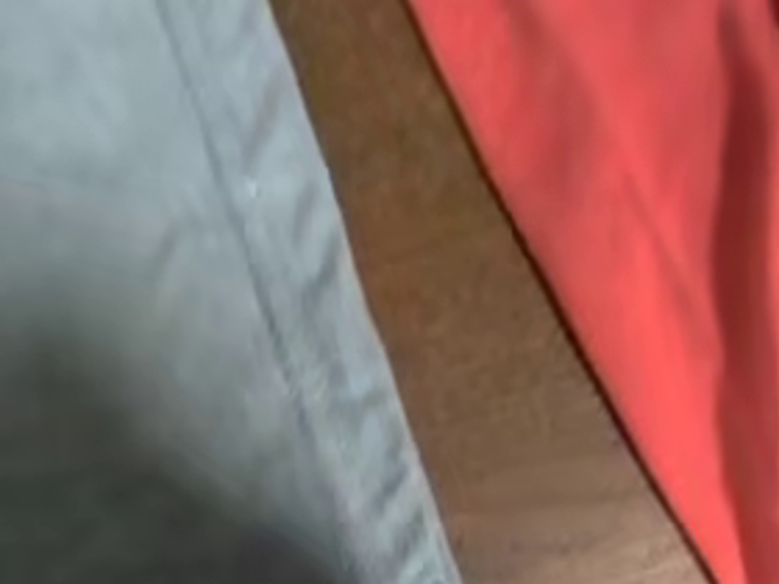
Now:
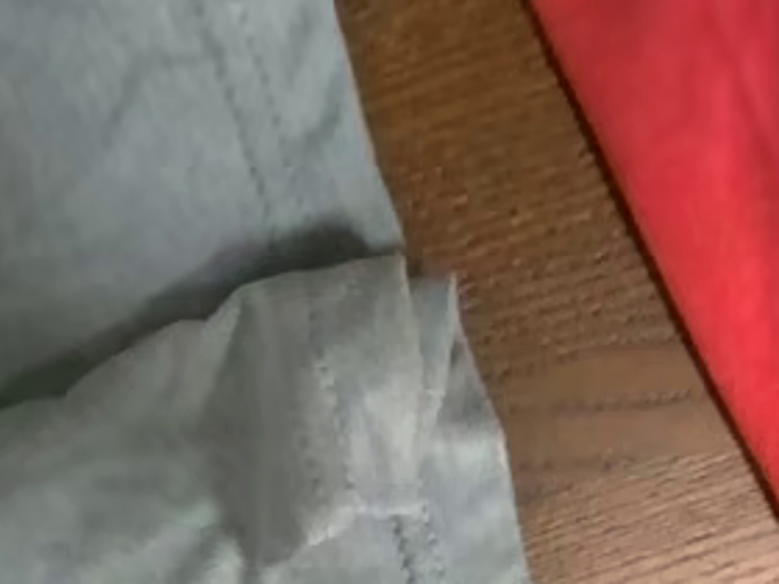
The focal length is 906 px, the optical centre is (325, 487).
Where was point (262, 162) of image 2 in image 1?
[274, 304]
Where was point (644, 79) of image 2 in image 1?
[581, 236]
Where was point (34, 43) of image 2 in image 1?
[90, 213]
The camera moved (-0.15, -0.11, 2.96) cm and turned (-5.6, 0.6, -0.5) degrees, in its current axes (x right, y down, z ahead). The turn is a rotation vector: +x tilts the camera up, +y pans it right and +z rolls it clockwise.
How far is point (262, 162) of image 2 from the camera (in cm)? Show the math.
Same point in image 1: (274, 304)
Lens distortion: small
Without the rotation = (274, 304) rotated by (5.6, -0.6, 0.5) degrees = (265, 209)
Shift in y = 209 - 162 = 47 px
Pixels from centre = 209 - 487 = -278 px
Depth = (focal length * move down - pixels from centre * move ahead) / shift = (906 * (-0.11) - (-278) * 2.96) / 47 = (-99.66 - (-822.88)) / 47 = 723.22 / 47 = 15.4 cm
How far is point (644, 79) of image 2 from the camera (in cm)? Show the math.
Same point in image 1: (581, 236)
Lens distortion: small
Without the rotation = (581, 236) rotated by (5.6, -0.6, 0.5) degrees = (582, 141)
Shift in x = 582 - 644 = -62 px
Pixels from centre = 582 - 325 = 257 px
Depth = (focal length * move right - pixels from centre * move ahead) / shift = (906 * (-0.15) - 257 * 2.96) / (-62) = (-135.9 - 760.72) / (-62) = -896.62 / (-62) = 14.5 cm
